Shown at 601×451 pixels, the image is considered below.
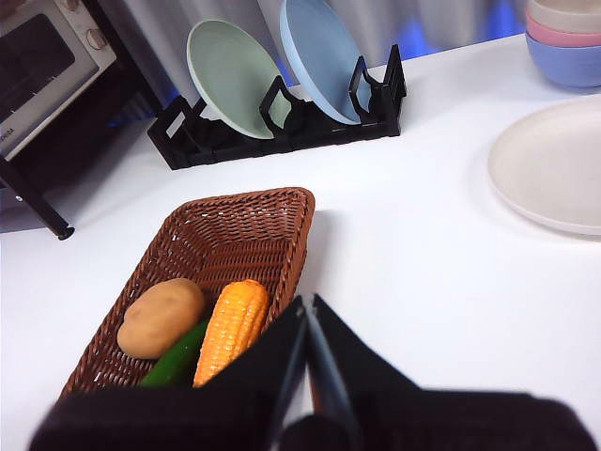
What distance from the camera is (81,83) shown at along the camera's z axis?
79.3 cm

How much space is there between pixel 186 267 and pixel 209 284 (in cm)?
4.0

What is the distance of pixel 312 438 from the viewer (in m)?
0.093

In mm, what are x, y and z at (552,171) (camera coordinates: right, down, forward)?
(260, -56, 452)

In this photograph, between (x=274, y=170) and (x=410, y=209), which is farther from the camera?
(x=274, y=170)

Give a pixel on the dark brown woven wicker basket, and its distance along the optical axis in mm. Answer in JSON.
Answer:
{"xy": [273, 221], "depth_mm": 497}

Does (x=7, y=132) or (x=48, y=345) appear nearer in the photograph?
(x=48, y=345)

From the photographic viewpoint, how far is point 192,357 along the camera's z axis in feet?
1.266

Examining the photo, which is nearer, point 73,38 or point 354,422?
point 354,422

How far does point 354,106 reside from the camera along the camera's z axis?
604mm

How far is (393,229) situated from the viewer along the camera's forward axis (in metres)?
0.477

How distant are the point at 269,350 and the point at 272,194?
39.5 centimetres

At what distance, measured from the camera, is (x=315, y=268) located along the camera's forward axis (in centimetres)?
47.4

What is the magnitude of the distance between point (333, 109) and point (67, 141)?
47.3cm

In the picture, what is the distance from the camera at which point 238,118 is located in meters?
0.640

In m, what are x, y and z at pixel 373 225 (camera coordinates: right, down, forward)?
(0.076, 0.001, 0.495)

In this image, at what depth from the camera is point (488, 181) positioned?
18.93 inches

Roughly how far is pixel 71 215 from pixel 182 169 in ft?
0.702

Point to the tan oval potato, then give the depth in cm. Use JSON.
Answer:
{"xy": [161, 317], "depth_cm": 39.8}
